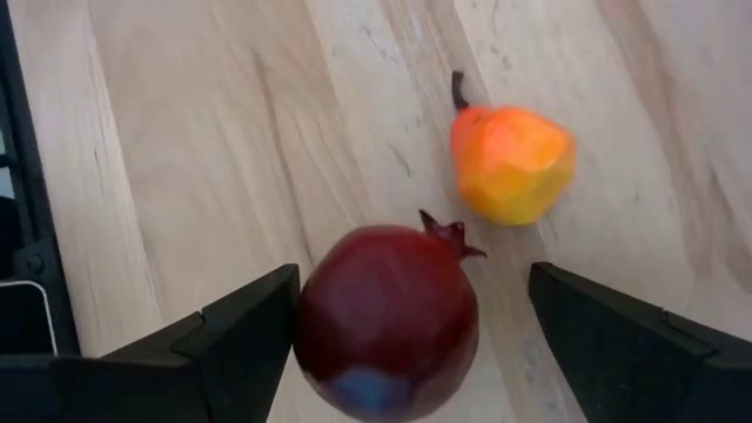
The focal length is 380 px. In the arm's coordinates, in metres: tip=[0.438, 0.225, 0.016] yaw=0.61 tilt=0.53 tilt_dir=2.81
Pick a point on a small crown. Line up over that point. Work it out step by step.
Small crown: at (450, 235)
Spot straight below the gripper: (414, 278)
Gap right in the picture ~ 0.009 m
Gap up in the picture ~ 0.012 m
Picture right, in the arm's axes = (cos(yaw), sin(yaw)) = (cos(0.61), sin(0.61)) = (0.820, 0.573)
Picture up, in the arm's axes = (-sin(yaw), cos(yaw)) = (-0.573, 0.820)
Move = gap right * picture right + gap up * picture up = 0.009 * (0.820, 0.573) + 0.012 * (-0.573, 0.820) = (0.001, 0.015) m
Goal = tip + move = (0.438, 0.225) + (0.001, 0.015) = (0.439, 0.240) m
Length of the move = sqrt(0.001**2 + 0.015**2) = 0.015 m
Lined up to begin with (within 0.02 m)? 0.015 < 0.02, so yes
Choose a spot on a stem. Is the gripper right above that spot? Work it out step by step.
Stem: at (457, 88)
Spot straight below the gripper: (414, 278)
Gap right in the picture ~ 0.011 m
Gap up in the picture ~ 0.058 m
Picture right, in the arm's axes = (cos(yaw), sin(yaw)) = (cos(0.61), sin(0.61)) = (0.820, 0.573)
Picture up, in the arm's axes = (-sin(yaw), cos(yaw)) = (-0.573, 0.820)
Move = gap right * picture right + gap up * picture up = 0.011 * (0.820, 0.573) + 0.058 * (-0.573, 0.820) = (-0.024, 0.054) m
Goal = tip + move = (0.438, 0.225) + (-0.024, 0.054) = (0.414, 0.279) m
Length of the move = sqrt((-0.024)**2 + 0.054**2) = 0.059 m
Lined up (within 0.02 m)? 0.059 >= 0.02, so no
